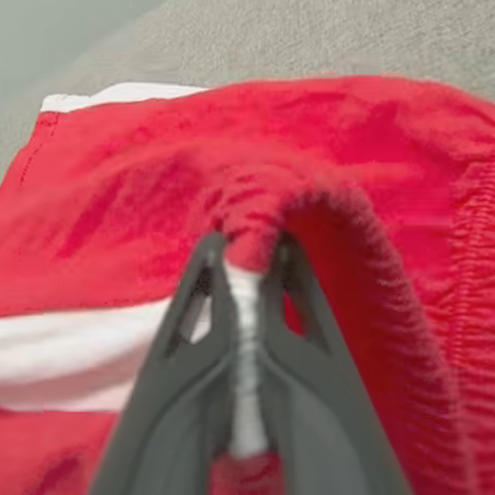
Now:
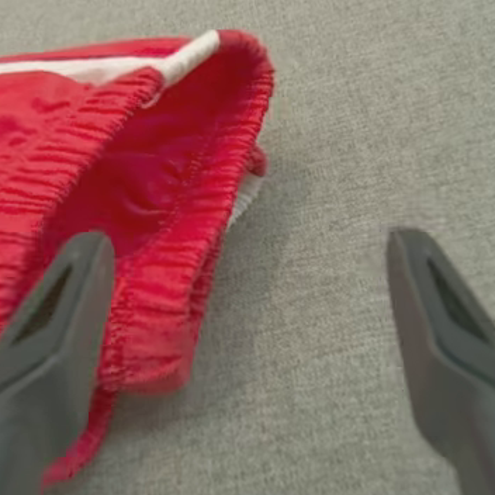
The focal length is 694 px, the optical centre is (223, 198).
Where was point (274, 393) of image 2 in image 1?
out of view
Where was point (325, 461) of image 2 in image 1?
out of view
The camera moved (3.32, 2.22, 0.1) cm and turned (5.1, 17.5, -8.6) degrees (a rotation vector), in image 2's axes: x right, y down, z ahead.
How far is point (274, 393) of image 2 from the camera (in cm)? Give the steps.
In image 1: out of view, so can't triangulate
Depth by eye ~ 15.9 cm
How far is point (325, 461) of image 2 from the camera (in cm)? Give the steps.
In image 1: out of view, so can't triangulate
Depth by eye ~ 14.6 cm
